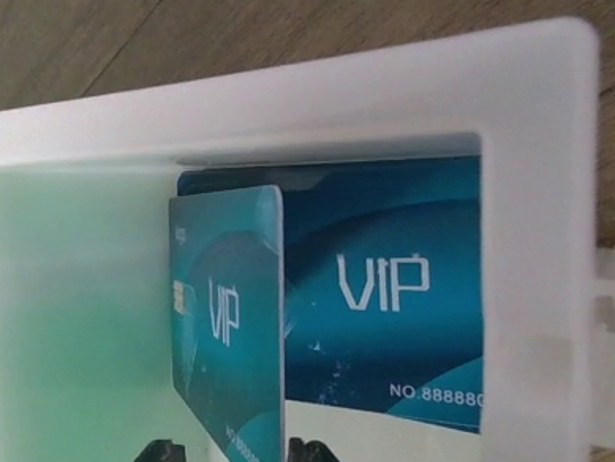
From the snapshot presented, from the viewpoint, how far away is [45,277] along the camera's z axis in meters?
0.136

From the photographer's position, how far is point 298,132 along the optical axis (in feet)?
0.267

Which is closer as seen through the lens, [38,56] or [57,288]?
[57,288]

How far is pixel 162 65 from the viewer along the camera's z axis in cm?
19.1

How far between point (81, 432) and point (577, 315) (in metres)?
0.122

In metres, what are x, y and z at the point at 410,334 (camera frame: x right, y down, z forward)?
(0.022, 0.022, 0.136)

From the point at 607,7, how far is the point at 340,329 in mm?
85

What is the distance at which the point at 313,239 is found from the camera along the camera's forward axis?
0.145 metres

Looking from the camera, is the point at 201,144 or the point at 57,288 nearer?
the point at 201,144

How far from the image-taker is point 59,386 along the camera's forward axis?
0.140 m

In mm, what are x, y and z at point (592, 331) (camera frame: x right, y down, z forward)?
(30, 11, 68)

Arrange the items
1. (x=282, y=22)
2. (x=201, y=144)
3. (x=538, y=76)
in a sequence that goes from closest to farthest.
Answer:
1. (x=538, y=76)
2. (x=201, y=144)
3. (x=282, y=22)

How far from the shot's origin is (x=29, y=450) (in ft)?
0.435

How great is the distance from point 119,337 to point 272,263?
0.070 meters

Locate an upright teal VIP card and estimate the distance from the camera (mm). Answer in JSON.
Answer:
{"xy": [230, 334], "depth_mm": 124}

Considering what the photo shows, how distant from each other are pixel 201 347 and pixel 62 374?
0.035m

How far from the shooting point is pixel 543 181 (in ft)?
0.221

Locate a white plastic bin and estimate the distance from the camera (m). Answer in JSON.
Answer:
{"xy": [57, 352], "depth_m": 0.140}

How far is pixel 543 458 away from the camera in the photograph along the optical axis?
7.1 cm
